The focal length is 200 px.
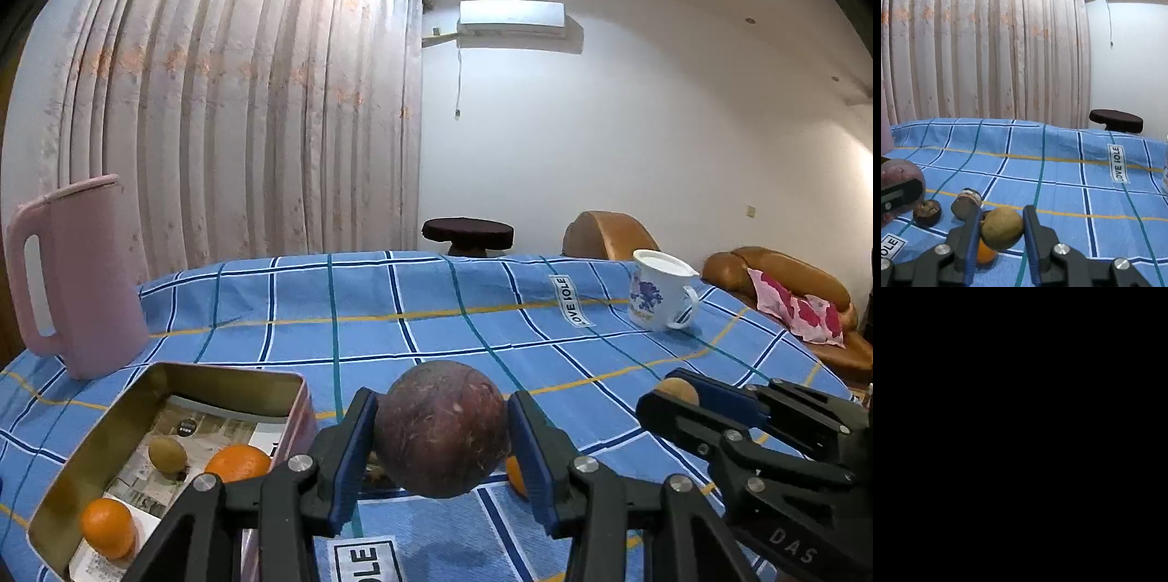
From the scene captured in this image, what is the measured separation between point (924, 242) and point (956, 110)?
4.089 feet

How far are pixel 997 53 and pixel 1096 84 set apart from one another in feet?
5.116

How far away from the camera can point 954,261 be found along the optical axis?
0.219 ft

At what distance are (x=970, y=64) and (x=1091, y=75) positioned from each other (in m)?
1.762

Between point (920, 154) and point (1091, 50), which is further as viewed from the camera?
point (1091, 50)

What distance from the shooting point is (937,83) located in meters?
1.128

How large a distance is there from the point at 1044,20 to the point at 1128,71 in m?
1.231

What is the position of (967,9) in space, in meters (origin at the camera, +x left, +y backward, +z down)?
(0.359, -1.129, -0.943)

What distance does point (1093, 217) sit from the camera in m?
0.248

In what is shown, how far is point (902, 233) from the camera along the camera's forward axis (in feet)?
0.650

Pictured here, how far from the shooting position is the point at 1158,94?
6.582 feet

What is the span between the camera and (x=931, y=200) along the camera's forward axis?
24.1cm

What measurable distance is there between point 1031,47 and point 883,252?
1784 millimetres

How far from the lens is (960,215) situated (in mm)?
234

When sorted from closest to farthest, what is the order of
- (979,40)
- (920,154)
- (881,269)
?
(881,269), (920,154), (979,40)

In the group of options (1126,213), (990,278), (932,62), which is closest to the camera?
(990,278)

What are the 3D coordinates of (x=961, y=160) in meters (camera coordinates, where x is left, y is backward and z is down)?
(0.133, -0.409, 0.036)

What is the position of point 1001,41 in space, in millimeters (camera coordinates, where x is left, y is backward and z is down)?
(149, -1360, -771)

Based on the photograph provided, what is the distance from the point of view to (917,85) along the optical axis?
3.466 feet

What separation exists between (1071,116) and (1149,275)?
7.437 ft

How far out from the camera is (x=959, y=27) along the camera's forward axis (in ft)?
3.811

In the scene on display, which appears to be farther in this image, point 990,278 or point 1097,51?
point 1097,51

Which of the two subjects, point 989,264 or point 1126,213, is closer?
point 989,264
